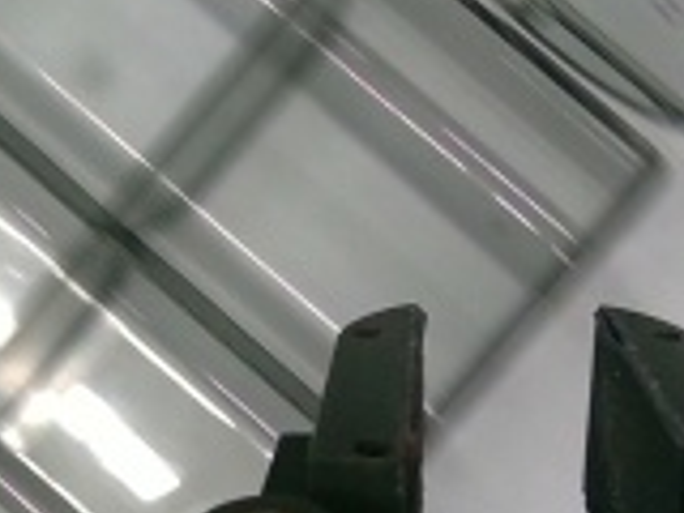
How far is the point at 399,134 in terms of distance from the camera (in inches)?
6.81

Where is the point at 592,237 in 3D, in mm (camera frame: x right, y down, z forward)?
(46, -3, 168)

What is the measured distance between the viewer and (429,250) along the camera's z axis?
0.171 metres

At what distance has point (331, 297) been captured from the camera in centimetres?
17.2

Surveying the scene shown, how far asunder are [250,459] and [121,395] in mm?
27

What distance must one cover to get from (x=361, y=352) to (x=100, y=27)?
0.112m

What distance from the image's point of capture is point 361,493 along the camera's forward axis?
7.1 centimetres

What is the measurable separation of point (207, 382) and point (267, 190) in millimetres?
37

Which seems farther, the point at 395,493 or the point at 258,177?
the point at 258,177

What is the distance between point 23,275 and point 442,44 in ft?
0.290

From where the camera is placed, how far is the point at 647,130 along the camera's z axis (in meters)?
0.168

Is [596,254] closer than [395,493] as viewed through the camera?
No

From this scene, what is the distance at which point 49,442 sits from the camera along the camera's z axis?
0.176 metres

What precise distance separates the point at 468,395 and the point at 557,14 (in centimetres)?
7.1

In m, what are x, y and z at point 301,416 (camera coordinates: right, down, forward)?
(-0.007, 0.030, 0.171)

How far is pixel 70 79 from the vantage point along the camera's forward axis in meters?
0.181

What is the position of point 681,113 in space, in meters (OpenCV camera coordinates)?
(0.062, -0.026, 0.168)

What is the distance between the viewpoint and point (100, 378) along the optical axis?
176 mm

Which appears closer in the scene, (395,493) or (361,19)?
(395,493)

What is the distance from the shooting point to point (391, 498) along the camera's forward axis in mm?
71

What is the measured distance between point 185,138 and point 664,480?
0.410ft
